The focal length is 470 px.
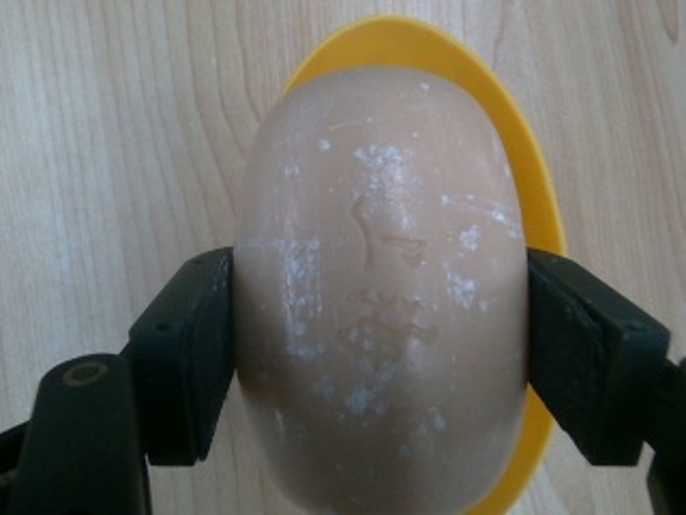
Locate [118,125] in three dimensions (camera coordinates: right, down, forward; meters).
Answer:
(-0.081, -0.048, 0.168)

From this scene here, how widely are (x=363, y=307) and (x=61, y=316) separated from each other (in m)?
0.142

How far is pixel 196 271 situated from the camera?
0.270 feet

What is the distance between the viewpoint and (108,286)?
6.52 inches

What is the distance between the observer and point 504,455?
77 millimetres

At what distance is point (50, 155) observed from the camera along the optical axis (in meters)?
0.167

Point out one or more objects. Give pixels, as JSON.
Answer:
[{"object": "yellow bowl", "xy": [421, 43]}]

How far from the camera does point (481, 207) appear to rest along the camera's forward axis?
0.073 meters

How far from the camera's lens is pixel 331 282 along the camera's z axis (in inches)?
2.77

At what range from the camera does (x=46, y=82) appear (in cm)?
16.8

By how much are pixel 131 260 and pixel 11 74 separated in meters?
0.083

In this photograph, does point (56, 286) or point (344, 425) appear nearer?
point (344, 425)

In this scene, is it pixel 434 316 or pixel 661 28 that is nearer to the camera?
pixel 434 316

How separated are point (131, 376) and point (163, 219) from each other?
0.112 m

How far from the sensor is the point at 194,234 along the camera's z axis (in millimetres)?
166

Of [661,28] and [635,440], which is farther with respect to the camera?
[661,28]

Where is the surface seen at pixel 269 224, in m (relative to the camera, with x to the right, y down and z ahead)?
(-0.012, -0.005, 0.074)

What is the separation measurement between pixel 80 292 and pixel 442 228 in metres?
0.145
